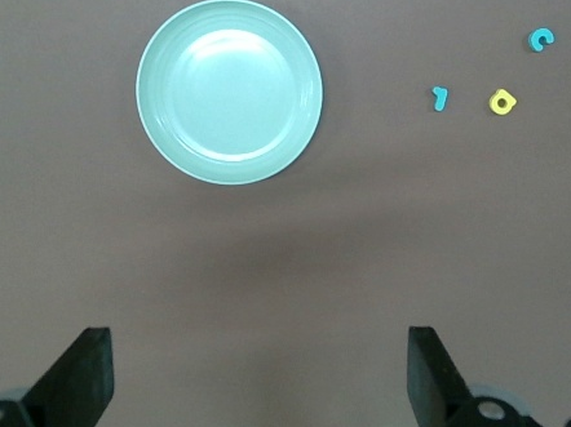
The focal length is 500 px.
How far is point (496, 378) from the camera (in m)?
0.619
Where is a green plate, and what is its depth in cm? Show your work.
Location: (230, 88)
Endpoints: (136, 91), (322, 91)
Size in the image = 322 − 136 = 186 px
Real size ≈ 19.8 cm
Distance = focal length × real size / size in the image = 500 × 19.8 / 186 = 53.2 cm
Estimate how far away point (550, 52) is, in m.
0.554
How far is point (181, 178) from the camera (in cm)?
57.2
